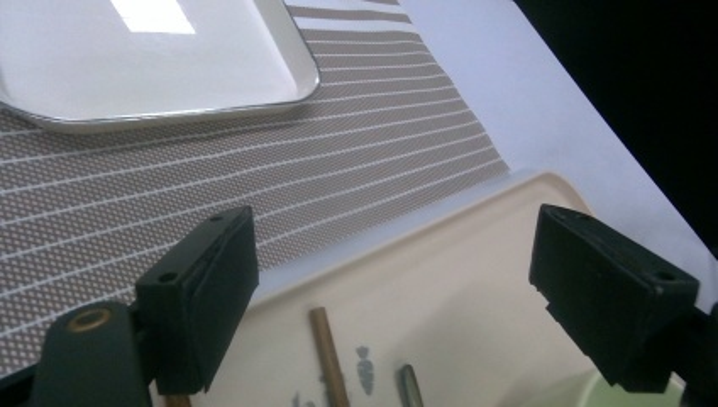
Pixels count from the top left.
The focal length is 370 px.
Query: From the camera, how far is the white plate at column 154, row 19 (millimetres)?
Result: Seen from the camera, the white plate at column 154, row 19 lies at a depth of 201 millimetres.
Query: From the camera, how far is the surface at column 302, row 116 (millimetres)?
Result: Seen from the camera, the surface at column 302, row 116 lies at a depth of 222 millimetres.
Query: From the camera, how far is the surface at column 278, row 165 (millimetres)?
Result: Seen from the camera, the surface at column 278, row 165 lies at a depth of 197 millimetres.
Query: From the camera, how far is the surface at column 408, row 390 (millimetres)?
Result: Seen from the camera, the surface at column 408, row 390 lies at a depth of 170 millimetres.
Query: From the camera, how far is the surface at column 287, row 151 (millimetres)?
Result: Seen from the camera, the surface at column 287, row 151 lies at a depth of 204 millimetres.
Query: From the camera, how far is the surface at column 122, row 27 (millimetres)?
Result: Seen from the camera, the surface at column 122, row 27 lies at a depth of 189 millimetres.
